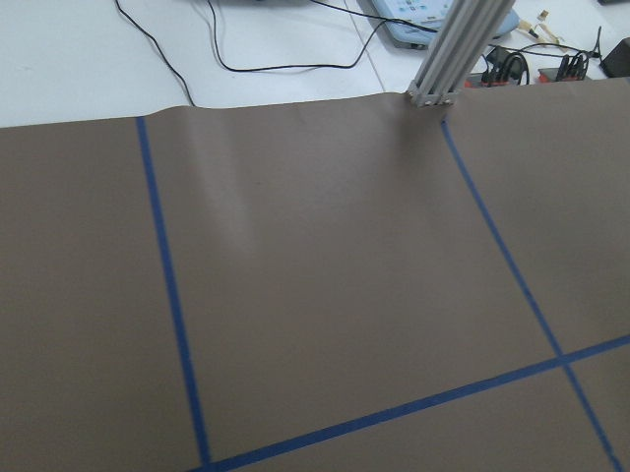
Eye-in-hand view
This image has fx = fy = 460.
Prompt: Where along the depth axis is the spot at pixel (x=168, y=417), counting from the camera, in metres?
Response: I'd say 0.416 metres.

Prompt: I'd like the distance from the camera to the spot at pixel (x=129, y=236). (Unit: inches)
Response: About 19.1 inches from the camera.

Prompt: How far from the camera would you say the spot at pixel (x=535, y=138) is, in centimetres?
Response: The depth is 66.9 centimetres.

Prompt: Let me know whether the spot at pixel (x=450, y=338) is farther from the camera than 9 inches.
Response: Yes

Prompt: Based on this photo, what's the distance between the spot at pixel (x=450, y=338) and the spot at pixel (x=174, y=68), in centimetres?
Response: Somewhere around 58.5 centimetres.

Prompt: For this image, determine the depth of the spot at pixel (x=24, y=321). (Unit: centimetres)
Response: About 42.9 centimetres from the camera.

